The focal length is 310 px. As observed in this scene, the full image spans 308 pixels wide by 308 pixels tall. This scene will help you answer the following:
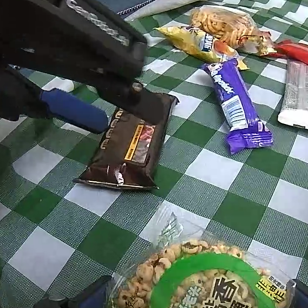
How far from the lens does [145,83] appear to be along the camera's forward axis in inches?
12.26

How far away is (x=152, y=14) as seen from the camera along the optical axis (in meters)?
0.427

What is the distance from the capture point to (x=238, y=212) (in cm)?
19.2

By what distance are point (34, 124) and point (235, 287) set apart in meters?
0.208

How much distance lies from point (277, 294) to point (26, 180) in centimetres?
19.0

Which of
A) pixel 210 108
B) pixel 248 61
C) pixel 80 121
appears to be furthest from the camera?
pixel 248 61

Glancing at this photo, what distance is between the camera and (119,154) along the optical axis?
214 millimetres

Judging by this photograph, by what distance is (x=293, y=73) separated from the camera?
1.041 feet

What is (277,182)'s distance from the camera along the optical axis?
210 millimetres

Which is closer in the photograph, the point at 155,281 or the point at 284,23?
the point at 155,281

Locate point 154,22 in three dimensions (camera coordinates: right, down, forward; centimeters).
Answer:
(-0.6, -19.1, 42.5)

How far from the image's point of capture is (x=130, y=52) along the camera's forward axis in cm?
12.1

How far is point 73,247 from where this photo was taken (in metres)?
0.179

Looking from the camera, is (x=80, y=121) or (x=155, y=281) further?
(x=80, y=121)

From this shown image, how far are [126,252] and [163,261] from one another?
67mm

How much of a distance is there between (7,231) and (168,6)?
376 mm

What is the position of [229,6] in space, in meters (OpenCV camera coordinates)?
(0.112, -0.246, 0.461)
